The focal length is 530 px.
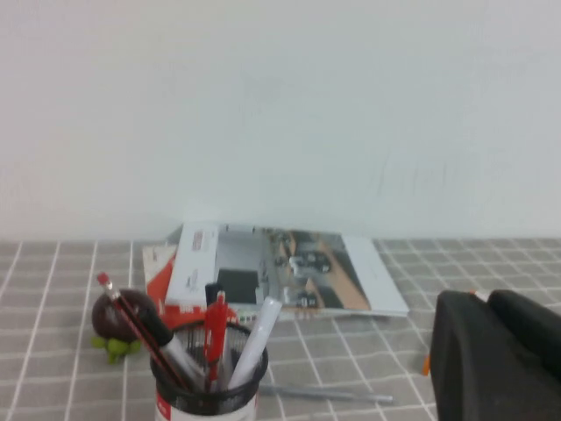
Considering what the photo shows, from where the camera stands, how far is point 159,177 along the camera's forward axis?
0.741 metres

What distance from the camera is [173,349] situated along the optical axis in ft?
1.359

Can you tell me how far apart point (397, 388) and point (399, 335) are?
0.095m

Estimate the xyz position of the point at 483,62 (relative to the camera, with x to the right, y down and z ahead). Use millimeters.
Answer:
(293, -218, 752)

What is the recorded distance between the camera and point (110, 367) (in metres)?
0.552

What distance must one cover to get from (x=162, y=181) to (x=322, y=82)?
260 millimetres

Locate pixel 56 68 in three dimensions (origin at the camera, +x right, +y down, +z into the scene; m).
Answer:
(-0.263, -0.180, 0.644)

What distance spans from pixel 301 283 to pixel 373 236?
0.226m

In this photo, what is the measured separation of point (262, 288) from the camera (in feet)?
2.208

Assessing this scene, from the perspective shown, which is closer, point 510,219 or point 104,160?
point 104,160

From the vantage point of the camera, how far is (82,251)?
0.761m

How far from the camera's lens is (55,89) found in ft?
2.152

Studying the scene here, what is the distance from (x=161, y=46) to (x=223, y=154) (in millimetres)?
165

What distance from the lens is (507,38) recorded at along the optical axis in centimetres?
74.1

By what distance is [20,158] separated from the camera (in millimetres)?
692

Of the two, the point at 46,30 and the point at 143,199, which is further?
the point at 143,199

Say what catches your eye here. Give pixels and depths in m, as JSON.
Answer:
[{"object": "holder", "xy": [209, 399], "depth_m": 0.388}]

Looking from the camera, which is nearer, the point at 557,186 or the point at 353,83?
the point at 353,83
